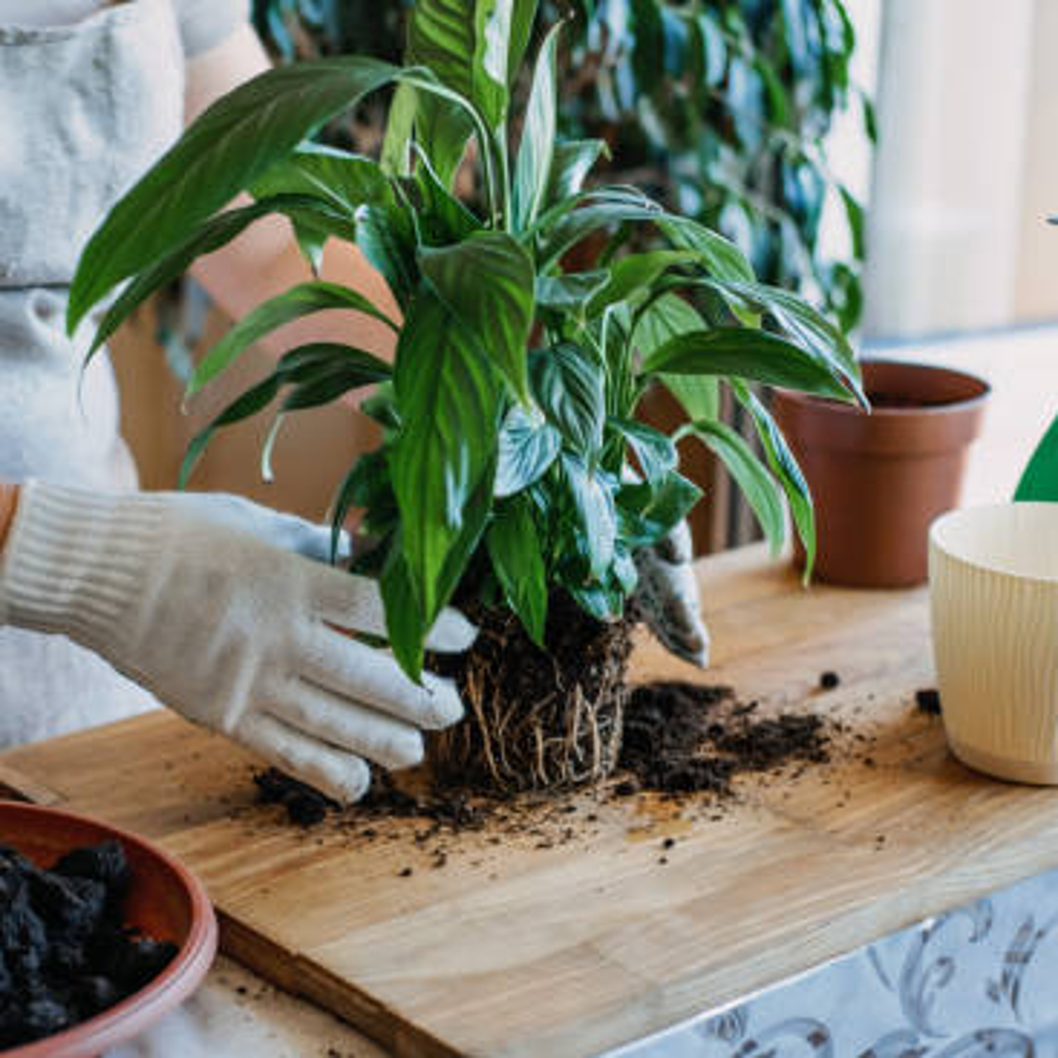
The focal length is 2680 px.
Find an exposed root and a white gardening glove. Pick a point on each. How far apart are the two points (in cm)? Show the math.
Exposed root: pixel (537, 707), depth ≈ 120.7 cm
White gardening glove: pixel (229, 621), depth ≈ 117.4 cm
Offset across the image ≈ 14.2 cm
Depth offset = 120.7 − 117.4 = 3.3 cm
Distance = √(offset across the image² + depth offset²) = √(14.2² + 3.3²) = 14.6 cm
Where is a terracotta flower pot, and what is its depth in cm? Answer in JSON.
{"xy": [883, 468], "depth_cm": 145.0}
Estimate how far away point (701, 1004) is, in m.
1.063
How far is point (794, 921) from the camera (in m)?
1.093
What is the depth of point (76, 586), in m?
1.195
